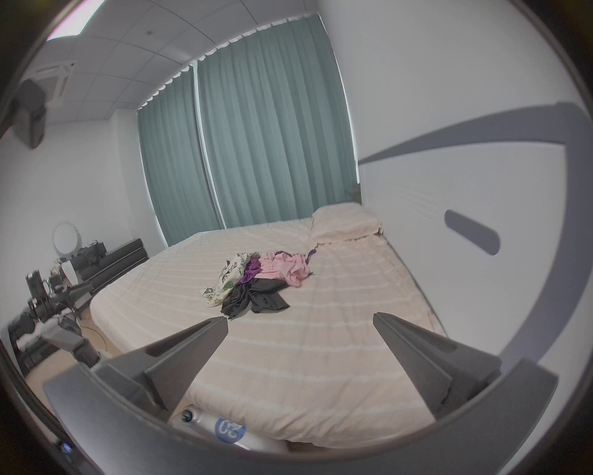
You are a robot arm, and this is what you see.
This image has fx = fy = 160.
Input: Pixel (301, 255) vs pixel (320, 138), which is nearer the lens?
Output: For pixel (301, 255) versus pixel (320, 138), closer to the camera is pixel (301, 255).
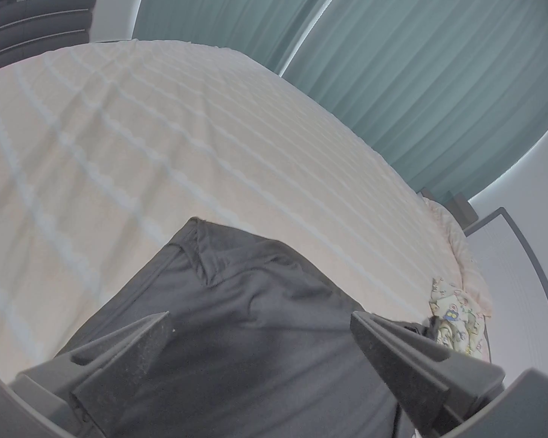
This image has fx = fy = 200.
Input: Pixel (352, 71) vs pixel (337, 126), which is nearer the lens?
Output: For pixel (352, 71) versus pixel (337, 126), closer to the camera is pixel (337, 126).
